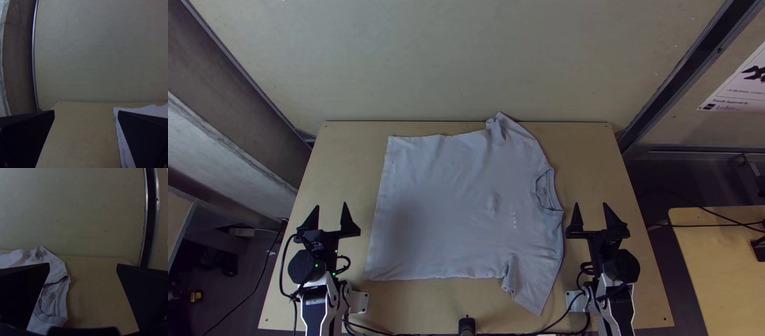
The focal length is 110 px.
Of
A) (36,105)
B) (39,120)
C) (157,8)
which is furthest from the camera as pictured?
(36,105)

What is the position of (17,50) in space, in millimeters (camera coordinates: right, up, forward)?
(-383, 196, 516)

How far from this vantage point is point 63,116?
0.389 meters

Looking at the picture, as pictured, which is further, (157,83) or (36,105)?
(36,105)

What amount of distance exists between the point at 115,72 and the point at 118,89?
0.310ft

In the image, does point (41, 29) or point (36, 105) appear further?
point (36, 105)

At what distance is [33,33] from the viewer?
0.570 meters

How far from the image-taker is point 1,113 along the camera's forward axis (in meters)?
0.472

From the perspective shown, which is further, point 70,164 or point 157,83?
point 157,83

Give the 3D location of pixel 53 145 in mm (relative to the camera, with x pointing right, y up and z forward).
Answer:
(-81, -159, 238)

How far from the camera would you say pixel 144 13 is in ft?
1.481

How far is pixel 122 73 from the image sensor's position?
1.776ft

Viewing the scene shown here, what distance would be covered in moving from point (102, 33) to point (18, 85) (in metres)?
0.552

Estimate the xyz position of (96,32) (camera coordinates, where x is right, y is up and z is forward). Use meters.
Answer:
(0.064, 0.272, 0.524)

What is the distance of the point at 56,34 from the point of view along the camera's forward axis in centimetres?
55.8

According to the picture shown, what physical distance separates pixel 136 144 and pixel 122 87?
0.518 meters

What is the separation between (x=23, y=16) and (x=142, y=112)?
836 mm

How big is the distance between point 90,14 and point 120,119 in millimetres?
584

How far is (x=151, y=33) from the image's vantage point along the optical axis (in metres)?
0.470

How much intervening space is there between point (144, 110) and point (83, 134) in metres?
0.294

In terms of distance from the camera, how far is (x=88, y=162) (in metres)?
0.188

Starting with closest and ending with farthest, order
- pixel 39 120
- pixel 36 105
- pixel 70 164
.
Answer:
pixel 39 120
pixel 70 164
pixel 36 105

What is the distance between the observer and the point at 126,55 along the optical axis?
52.2 cm
